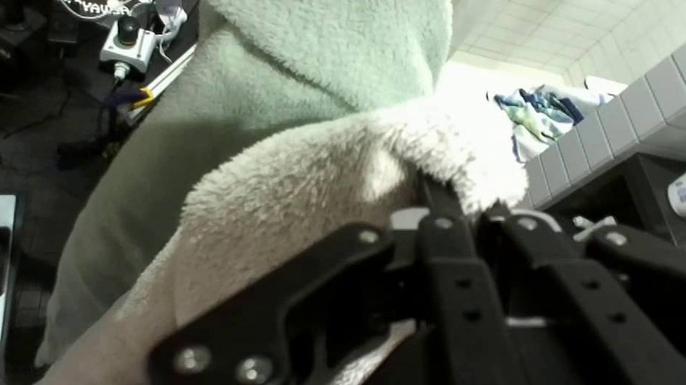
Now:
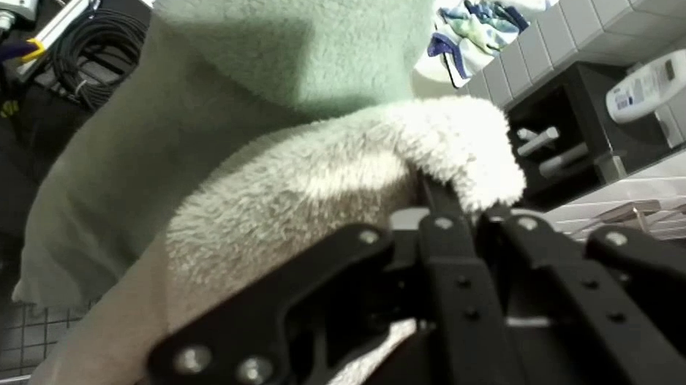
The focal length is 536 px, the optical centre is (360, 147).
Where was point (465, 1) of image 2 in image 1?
[520, 90]
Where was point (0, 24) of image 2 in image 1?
[117, 73]
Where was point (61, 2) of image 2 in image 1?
[169, 60]
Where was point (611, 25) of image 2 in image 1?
[674, 119]
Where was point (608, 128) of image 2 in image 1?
[670, 221]
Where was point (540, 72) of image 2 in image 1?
[599, 160]
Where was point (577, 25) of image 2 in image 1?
[638, 118]
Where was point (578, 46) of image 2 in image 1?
[639, 137]
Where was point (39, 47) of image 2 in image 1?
[149, 96]
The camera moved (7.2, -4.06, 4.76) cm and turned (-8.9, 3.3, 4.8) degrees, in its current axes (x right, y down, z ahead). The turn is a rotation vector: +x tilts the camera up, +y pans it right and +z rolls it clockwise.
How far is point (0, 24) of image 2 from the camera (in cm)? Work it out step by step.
Same point in image 1: (117, 73)
Lens distortion: small
Without the rotation = (117, 73) rotated by (8.9, -3.3, -4.8) degrees = (61, 6)
Disparity in x = 61 - 0 = 61 px
Pixels from centre = 61 - 360 = -299 px
Depth = (focal length * move right - pixels from centre * move ahead) / disparity = (536 * 7.2 - (-299) * 4.76) / 61 = (3859.2 - (-1423.24)) / 61 = 5282.44 / 61 = 86.6 cm
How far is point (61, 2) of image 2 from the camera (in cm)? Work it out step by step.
Same point in image 1: (169, 60)
Lens distortion: small
Without the rotation = (169, 60) rotated by (8.9, -3.3, -4.8) degrees = (115, -13)
Disparity in x = 115 - 61 = 54 px
Pixels from centre = 115 - 360 = -245 px
Depth = (focal length * move right - pixels from centre * move ahead) / disparity = (536 * 7.2 - (-245) * 4.76) / 54 = (3859.2 - (-1166.2)) / 54 = 5025.4 / 54 = 93.1 cm
